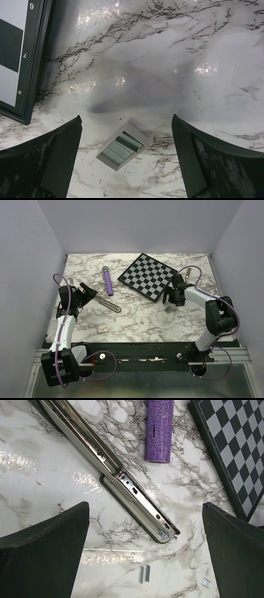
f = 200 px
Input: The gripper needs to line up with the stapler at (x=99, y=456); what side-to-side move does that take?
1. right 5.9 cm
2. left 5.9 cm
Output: 2.
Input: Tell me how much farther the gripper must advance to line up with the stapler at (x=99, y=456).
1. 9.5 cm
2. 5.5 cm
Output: 1.
